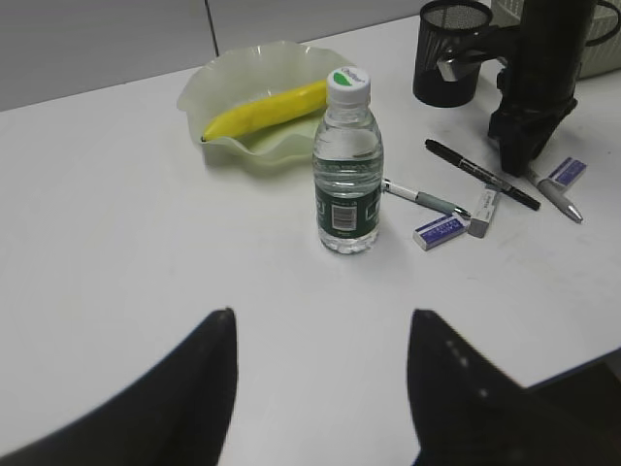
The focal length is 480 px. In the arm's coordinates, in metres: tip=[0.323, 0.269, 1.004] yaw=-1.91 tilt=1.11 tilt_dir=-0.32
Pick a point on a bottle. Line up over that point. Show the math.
Bottle: at (347, 150)
Going straight down, the gripper lands: below the picture
Error right in the picture: about 0.020 m
Error up in the picture: about 0.226 m
Picture right, in the arm's axes = (cos(yaw), sin(yaw)) = (cos(-1.91), sin(-1.91)) = (-0.333, -0.943)
Picture up, in the arm's axes = (-sin(yaw), cos(yaw)) = (0.943, -0.333)
Move = error right * picture right + error up * picture up = 0.020 * (-0.333, -0.943) + 0.226 * (0.943, -0.333) = (0.206, -0.094) m
New position = tip + move = (0.323, 0.269) + (0.206, -0.094) = (0.529, 0.175) m
Distance to move = sqrt(0.206^2 + (-0.094)^2) = 0.226 m
Lined up before moving (within 0.02 m)? 0.226 >= 0.02, so no
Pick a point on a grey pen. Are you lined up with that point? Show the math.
Grey pen: at (546, 186)
Going straight down, the gripper lands: below the picture
Error right in the picture: about 0.224 m
Error up in the picture: about 0.292 m
Picture right, in the arm's axes = (cos(yaw), sin(yaw)) = (cos(-1.91), sin(-1.91)) = (-0.333, -0.943)
Picture up, in the arm's axes = (-sin(yaw), cos(yaw)) = (0.943, -0.333)
Move = error right * picture right + error up * picture up = 0.224 * (-0.333, -0.943) + 0.292 * (0.943, -0.333) = (0.201, -0.308) m
New position = tip + move = (0.323, 0.269) + (0.201, -0.308) = (0.524, -0.039) m
Distance to move = sqrt(0.201^2 + (-0.308)^2) = 0.368 m
Lined up (within 0.02 m)? 0.368 >= 0.02, so no
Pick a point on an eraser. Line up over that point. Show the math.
Eraser: at (434, 233)
Going straight down, the gripper lands: below the picture
Error right in the picture: about 0.103 m
Error up in the picture: about 0.234 m
Picture right, in the arm's axes = (cos(yaw), sin(yaw)) = (cos(-1.91), sin(-1.91)) = (-0.333, -0.943)
Picture up, in the arm's axes = (-sin(yaw), cos(yaw)) = (0.943, -0.333)
Move = error right * picture right + error up * picture up = 0.103 * (-0.333, -0.943) + 0.234 * (0.943, -0.333) = (0.186, -0.175) m
New position = tip + move = (0.323, 0.269) + (0.186, -0.175) = (0.509, 0.094) m
Distance to move = sqrt(0.186^2 + (-0.175)^2) = 0.255 m
Lined up before moving (within 0.02 m)? 0.255 >= 0.02, so no
